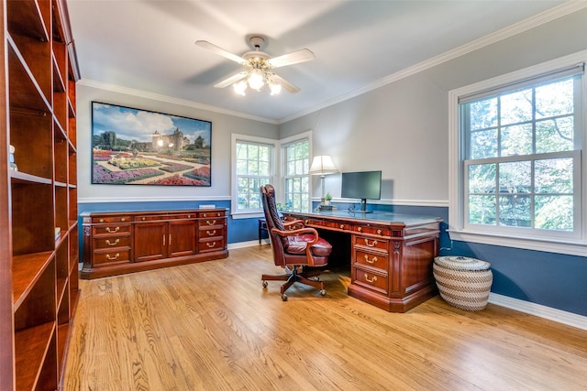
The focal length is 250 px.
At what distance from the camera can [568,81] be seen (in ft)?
6.92

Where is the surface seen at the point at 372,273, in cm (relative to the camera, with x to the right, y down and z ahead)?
(76, 75, 243)

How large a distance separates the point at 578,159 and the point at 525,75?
0.84m

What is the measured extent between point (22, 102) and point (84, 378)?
1.50 metres

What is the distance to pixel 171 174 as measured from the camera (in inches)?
158

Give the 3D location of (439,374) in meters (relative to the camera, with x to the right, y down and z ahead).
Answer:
(0.86, 1.06, 1.49)

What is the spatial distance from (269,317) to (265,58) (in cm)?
236

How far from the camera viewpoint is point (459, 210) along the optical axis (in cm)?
264

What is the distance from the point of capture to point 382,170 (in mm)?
3350

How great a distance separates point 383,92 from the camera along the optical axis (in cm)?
333

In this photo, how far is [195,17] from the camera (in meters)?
2.15

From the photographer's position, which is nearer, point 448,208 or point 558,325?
point 558,325

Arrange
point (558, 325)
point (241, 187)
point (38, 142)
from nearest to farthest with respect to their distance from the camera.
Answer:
point (38, 142)
point (558, 325)
point (241, 187)

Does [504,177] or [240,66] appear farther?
[240,66]

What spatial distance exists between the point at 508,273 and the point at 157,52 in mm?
4134

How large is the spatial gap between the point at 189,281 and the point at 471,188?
3314mm

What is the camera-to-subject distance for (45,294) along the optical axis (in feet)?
4.04

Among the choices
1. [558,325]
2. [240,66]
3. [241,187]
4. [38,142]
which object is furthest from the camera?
[241,187]

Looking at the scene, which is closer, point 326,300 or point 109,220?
point 326,300

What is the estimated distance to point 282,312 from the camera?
7.35ft

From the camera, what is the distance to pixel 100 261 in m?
3.11

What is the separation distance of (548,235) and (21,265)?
349cm

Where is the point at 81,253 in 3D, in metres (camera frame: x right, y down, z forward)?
(-2.82, 0.77, 3.35)
